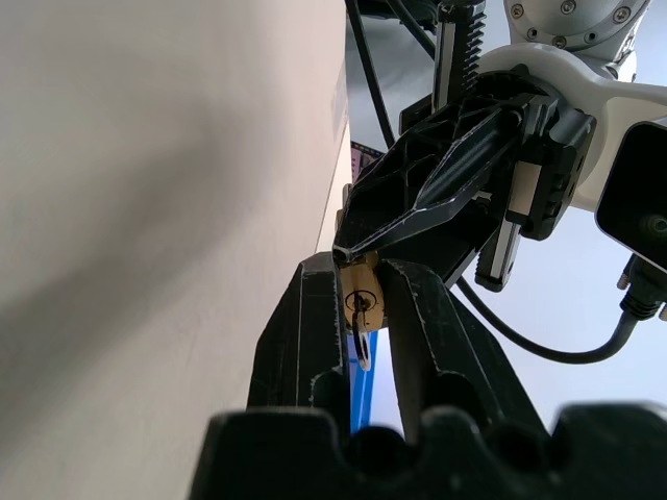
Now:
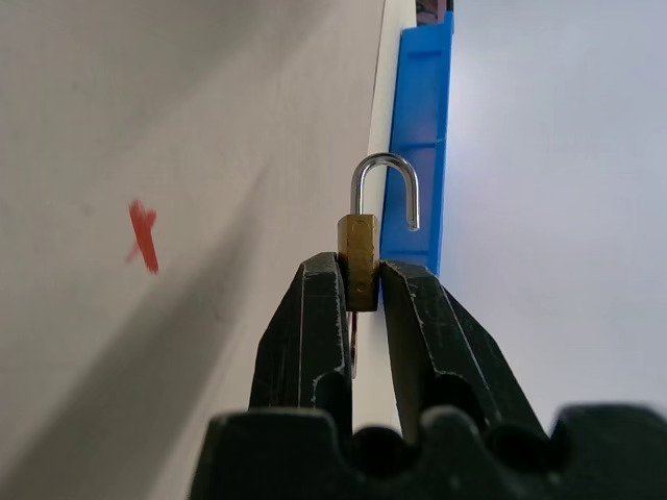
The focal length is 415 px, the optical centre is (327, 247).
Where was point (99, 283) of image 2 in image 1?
out of view
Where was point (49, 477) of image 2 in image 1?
out of view
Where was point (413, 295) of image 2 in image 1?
on the gripper
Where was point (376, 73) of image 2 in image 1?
hidden
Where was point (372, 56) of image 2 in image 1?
hidden
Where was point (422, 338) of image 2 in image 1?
on the gripper
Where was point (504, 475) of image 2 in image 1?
on the gripper
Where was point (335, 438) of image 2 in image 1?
on the gripper
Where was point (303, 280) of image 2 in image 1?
on the gripper
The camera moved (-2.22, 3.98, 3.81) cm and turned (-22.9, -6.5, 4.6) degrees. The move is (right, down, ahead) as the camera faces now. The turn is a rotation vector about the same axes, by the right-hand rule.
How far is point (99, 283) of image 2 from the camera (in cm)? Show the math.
Match in image 1: out of view, so can't triangulate
Depth ~ 8.4 cm
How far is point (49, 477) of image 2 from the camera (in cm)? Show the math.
Match in image 1: out of view, so can't triangulate
Depth ~ 7.5 cm
